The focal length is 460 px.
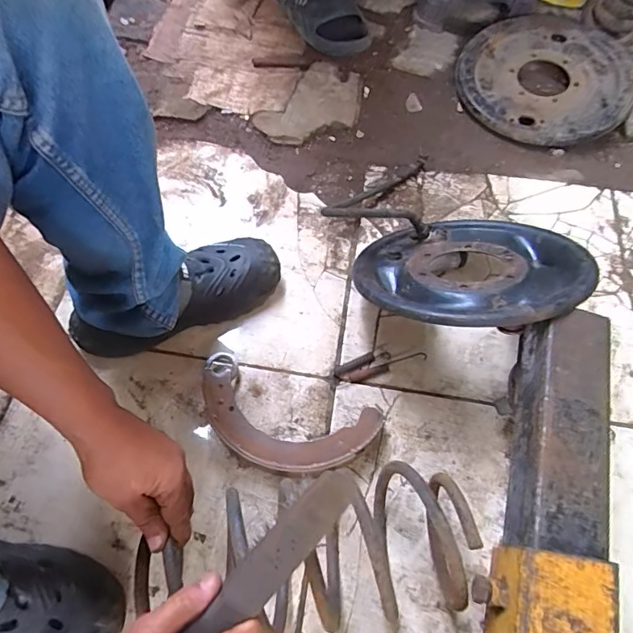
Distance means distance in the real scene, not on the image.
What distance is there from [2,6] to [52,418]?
26.5 cm

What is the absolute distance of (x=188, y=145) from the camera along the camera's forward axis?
0.788 meters

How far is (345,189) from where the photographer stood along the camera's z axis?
75.6 cm

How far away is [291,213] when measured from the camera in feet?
2.375

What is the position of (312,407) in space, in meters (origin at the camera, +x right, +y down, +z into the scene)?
(-0.005, 0.116, 0.579)

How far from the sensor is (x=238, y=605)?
0.317 m

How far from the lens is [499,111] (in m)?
0.810

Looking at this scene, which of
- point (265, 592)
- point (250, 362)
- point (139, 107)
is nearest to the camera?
point (265, 592)

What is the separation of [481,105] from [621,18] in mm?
431

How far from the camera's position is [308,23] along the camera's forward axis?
0.873 meters

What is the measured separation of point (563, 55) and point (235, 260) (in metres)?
0.731

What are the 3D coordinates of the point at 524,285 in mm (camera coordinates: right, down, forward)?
(234, -35, 525)

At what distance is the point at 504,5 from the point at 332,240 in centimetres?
60.5

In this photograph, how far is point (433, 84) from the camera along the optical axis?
86.5 cm

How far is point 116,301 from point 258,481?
261 millimetres

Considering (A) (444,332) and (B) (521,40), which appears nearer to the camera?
(A) (444,332)

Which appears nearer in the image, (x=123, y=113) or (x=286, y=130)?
(x=123, y=113)

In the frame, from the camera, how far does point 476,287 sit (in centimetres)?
52.1

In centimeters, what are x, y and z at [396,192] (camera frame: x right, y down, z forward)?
(12.9, -20.3, 74.9)

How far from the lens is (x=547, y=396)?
1.384 ft

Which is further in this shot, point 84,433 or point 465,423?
point 465,423

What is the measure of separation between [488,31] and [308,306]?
0.662 meters

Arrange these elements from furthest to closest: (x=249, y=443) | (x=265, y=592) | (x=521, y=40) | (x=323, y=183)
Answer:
1. (x=521, y=40)
2. (x=323, y=183)
3. (x=249, y=443)
4. (x=265, y=592)
